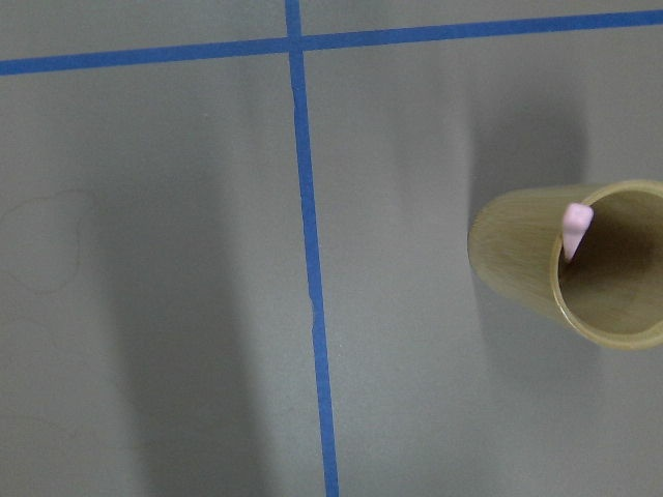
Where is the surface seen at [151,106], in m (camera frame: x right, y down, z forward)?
(-0.127, -0.099, 0.337)

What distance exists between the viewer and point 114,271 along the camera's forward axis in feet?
1.143

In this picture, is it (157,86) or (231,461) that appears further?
(231,461)

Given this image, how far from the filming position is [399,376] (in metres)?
0.361

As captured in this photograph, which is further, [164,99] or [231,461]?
[231,461]

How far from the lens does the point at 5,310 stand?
0.350m

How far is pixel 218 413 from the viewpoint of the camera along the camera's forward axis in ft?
1.183

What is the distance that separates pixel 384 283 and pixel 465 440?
0.138 meters

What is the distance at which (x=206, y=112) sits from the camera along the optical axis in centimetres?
33.9

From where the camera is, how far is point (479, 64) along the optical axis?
1.112 ft

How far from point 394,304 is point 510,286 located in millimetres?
92

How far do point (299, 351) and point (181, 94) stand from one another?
0.667 ft

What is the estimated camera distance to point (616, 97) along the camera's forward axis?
1.126 ft

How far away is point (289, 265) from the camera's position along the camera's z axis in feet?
1.151

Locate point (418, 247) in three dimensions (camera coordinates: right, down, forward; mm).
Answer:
(62, 1, 351)

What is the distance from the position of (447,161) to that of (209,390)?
0.800 feet

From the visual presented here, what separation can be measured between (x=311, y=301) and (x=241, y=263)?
0.191 ft

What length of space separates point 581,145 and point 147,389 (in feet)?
1.201

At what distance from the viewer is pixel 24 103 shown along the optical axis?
13.20 inches

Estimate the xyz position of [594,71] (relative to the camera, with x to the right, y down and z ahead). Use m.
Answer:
(0.187, -0.125, 0.341)
